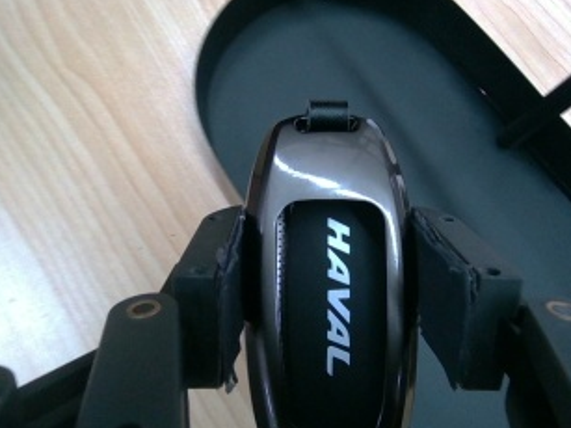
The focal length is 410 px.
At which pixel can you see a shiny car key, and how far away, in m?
(328, 263), 0.084 m

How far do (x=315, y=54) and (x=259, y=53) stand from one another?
0.111ft

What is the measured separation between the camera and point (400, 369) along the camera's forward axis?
83 mm

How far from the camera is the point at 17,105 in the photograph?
0.791 feet

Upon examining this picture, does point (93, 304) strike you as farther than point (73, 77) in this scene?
No

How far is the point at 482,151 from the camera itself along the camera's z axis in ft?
0.74

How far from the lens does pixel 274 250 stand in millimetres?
84

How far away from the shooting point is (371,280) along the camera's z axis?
0.08m

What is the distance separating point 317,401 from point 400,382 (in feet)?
0.06

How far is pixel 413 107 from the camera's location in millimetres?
234

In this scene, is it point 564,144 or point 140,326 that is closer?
point 140,326

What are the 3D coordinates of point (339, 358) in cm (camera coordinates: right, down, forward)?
(1.1, 3.0, 8.4)

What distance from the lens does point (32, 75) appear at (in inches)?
9.66

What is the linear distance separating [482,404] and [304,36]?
226mm

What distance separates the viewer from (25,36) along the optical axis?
25.2 cm

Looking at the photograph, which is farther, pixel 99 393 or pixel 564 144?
pixel 564 144

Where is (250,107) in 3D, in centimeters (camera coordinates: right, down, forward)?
(-2.1, -6.2, 23.7)
